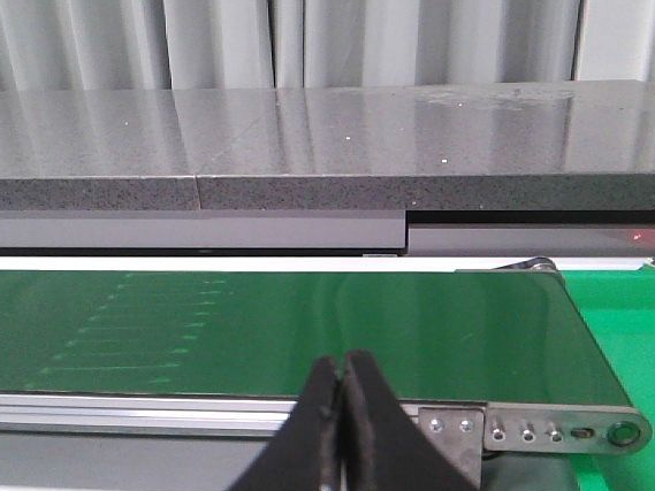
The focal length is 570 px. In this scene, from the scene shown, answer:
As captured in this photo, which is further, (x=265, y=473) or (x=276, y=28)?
(x=276, y=28)

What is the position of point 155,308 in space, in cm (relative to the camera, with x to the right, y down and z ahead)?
(-12.0, 4.4, 40.0)

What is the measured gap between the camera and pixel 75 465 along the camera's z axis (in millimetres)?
363

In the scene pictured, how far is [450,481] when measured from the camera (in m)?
0.070

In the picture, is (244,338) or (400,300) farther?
(400,300)

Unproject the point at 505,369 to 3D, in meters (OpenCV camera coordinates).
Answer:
(0.100, 0.070, 0.318)

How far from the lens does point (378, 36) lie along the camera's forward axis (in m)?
1.159

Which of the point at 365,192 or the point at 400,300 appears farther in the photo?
the point at 365,192

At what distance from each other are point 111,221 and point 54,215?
0.211 ft

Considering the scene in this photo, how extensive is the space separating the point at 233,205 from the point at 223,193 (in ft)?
0.051

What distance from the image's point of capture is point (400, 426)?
84 mm

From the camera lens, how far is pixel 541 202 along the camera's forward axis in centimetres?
56.8

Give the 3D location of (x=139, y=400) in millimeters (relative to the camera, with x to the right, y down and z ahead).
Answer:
(-102, 85, 313)

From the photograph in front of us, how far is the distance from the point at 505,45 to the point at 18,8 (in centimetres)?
98.8

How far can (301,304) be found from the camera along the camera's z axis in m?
0.395

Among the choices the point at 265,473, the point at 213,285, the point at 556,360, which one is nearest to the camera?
the point at 265,473

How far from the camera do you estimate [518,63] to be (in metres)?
1.146

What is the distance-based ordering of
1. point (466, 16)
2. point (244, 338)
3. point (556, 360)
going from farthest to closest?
point (466, 16)
point (244, 338)
point (556, 360)

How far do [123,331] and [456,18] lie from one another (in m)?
1.004

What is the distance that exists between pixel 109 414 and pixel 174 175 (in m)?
0.335

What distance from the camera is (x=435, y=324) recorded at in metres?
0.363

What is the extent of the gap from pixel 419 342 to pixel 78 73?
1.150 meters

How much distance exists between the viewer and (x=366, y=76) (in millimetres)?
1205
